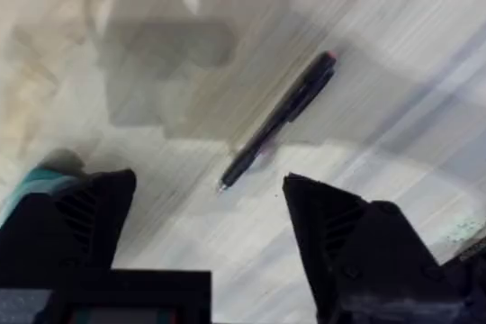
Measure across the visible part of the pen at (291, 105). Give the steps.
Real span ≈ 14.2 cm
Edge pixels: (219, 191), (334, 55)
Apparent span = √((334 − 219)² + (191 − 55)²) = 178 px
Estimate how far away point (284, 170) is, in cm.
28.0
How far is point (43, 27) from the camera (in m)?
0.231
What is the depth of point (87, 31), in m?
0.231
